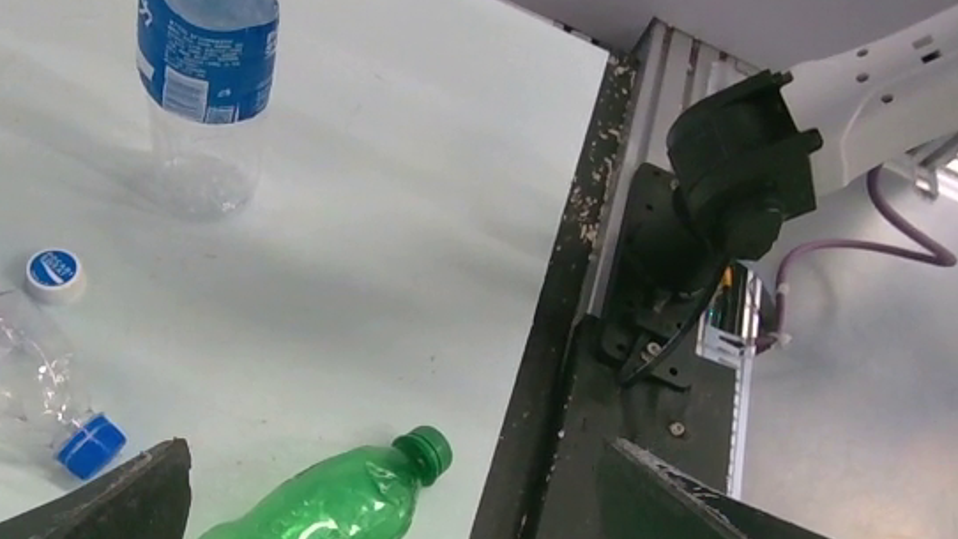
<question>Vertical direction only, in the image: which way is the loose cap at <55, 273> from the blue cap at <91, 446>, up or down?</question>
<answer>up</answer>
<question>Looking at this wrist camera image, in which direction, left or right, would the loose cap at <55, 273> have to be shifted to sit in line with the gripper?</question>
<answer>right</answer>
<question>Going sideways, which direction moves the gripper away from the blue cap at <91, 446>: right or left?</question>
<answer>right</answer>
